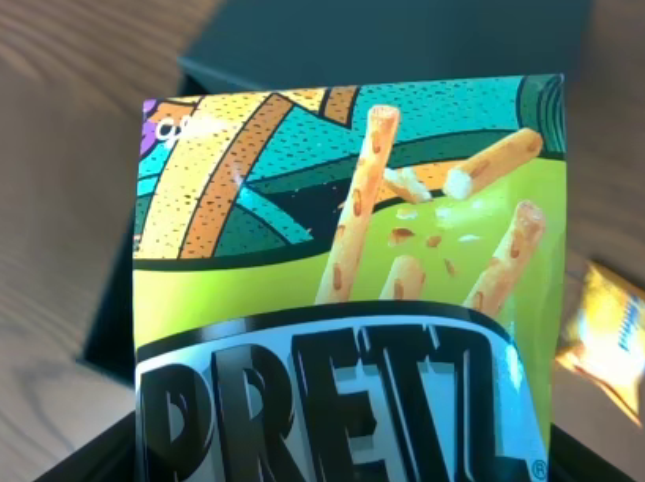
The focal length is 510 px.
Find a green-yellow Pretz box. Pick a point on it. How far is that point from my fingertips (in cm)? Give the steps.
Where the fingertips would meet: pixel (322, 449), depth ≈ 9.5 cm
Green-yellow Pretz box: pixel (350, 207), depth ≈ 8.6 cm
Forward = object depth − fingertip depth = 8.6 − 9.5 = -0.9 cm
Right of the fingertips ≈ 0.5 cm
Down from the fingertips ≈ -4.4 cm
Straight-line distance = √(forward² + right² + down²) = √((-0.9)² + 0.5² + (-4.4)²) = 4.5 cm
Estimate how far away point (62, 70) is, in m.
0.383
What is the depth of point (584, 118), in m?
0.323
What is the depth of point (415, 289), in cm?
8.0
